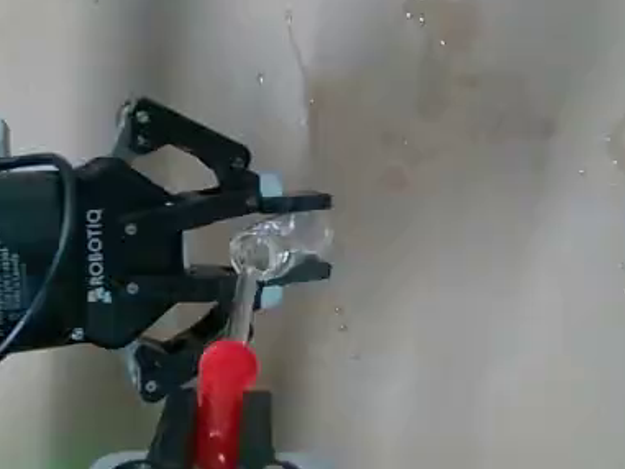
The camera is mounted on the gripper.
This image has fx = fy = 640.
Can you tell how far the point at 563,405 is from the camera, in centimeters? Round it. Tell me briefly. 42 centimetres from the camera.
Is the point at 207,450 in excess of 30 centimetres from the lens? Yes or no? No.
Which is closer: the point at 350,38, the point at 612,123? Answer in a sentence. Pretty sure it's the point at 612,123.
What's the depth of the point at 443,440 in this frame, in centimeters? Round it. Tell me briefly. 46 centimetres, roughly.
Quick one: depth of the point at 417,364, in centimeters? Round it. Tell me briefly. About 45 centimetres from the camera.
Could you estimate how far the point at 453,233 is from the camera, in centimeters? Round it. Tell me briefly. Looks like 42 centimetres.
